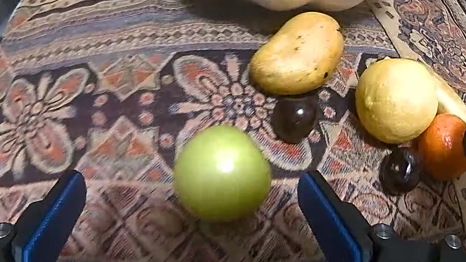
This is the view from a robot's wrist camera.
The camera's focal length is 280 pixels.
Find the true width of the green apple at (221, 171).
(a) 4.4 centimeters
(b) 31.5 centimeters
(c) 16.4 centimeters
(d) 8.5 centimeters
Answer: (a)
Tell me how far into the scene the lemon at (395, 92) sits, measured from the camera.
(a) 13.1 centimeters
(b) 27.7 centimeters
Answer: (a)
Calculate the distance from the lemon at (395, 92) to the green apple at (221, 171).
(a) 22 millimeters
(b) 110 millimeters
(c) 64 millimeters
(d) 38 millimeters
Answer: (b)
